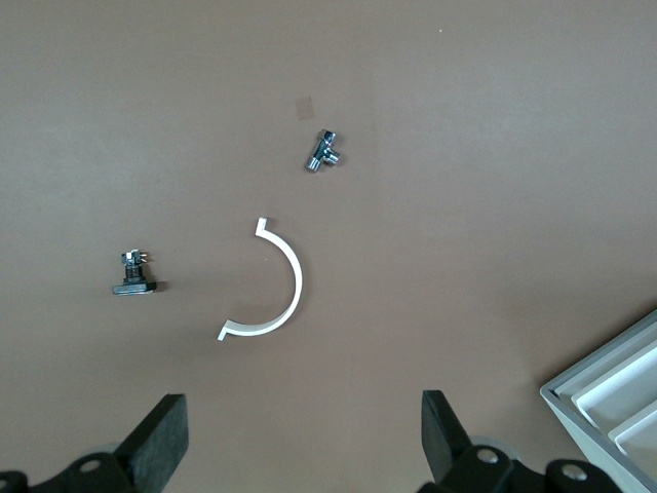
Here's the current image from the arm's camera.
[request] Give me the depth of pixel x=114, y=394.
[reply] 0.623 meters
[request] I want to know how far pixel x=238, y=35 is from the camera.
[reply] 0.545 meters
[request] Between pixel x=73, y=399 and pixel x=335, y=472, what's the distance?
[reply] 0.435 meters
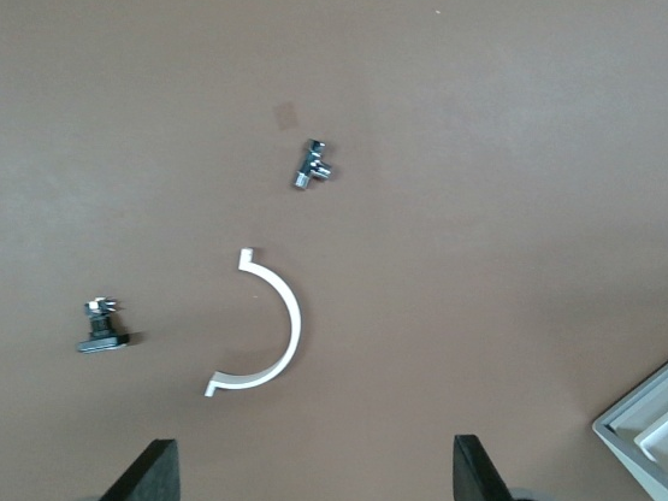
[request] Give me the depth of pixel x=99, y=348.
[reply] 0.577 meters
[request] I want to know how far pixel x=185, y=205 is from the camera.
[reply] 0.580 meters
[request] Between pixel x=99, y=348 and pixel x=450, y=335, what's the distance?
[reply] 0.440 meters
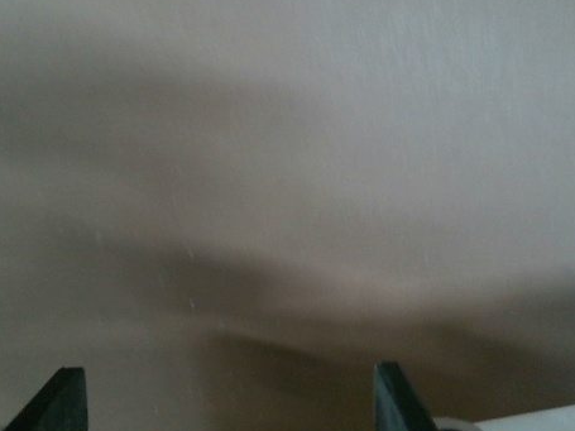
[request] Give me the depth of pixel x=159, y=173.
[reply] 0.191 meters
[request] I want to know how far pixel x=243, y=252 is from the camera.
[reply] 0.203 meters
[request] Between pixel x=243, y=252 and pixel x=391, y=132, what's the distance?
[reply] 0.076 meters
